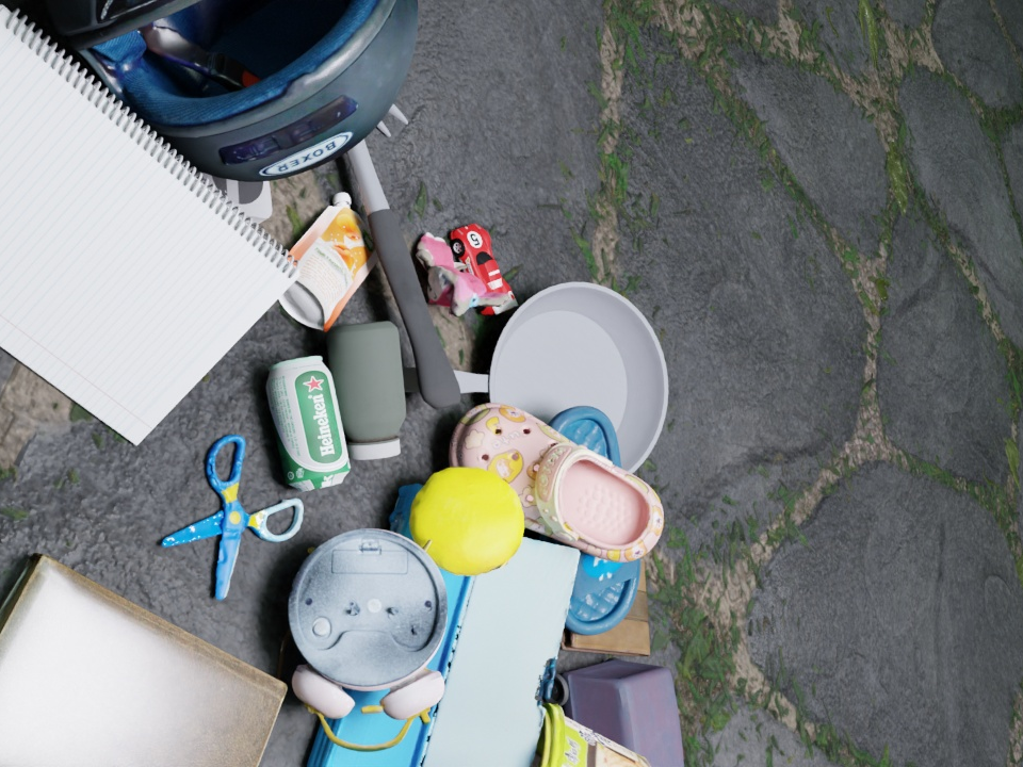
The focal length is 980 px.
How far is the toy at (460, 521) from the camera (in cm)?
79.3
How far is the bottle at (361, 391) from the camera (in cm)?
79.7
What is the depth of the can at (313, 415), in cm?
76.8
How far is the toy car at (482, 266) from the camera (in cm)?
94.2
